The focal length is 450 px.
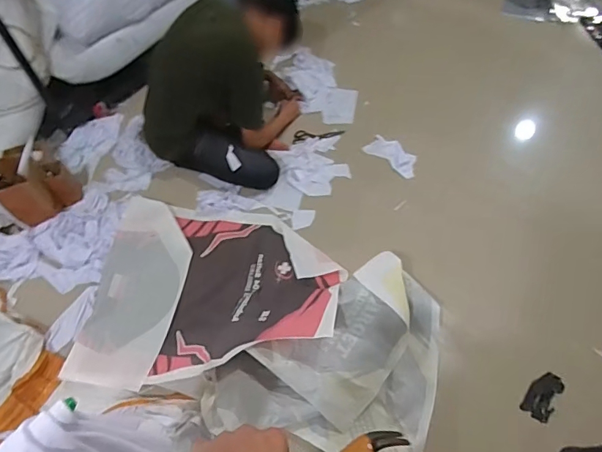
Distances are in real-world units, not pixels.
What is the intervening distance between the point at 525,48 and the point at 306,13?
1059 millimetres

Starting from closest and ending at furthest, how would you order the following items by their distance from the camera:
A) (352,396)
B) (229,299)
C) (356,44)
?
(352,396)
(229,299)
(356,44)

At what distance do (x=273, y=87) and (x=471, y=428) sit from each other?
4.748 feet

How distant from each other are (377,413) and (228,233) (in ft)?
2.60

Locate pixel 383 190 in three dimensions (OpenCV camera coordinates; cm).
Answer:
(31.6, -13.6, 171.6)

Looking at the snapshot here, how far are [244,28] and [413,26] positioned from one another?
104.4 cm

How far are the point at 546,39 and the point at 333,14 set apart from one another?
0.99m

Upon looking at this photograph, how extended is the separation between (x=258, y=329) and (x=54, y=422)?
83.4 centimetres

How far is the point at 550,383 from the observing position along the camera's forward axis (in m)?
1.30

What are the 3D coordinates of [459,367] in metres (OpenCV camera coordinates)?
(0.507, 0.452, 1.438)

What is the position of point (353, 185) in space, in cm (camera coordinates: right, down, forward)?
(20.2, -15.5, 174.1)

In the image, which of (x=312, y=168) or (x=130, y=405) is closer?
(x=130, y=405)

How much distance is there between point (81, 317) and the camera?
4.886 feet

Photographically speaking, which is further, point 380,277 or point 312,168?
point 312,168

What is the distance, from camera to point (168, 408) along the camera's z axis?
130.8cm

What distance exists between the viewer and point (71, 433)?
1.754 feet

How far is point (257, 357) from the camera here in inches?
49.41

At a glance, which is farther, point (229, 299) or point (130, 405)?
point (229, 299)

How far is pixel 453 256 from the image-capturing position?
1.56m

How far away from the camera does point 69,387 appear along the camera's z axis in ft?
4.45

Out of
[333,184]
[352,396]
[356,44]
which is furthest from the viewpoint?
[356,44]

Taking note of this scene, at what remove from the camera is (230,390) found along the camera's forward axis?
4.128ft

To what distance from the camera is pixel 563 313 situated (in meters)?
1.37
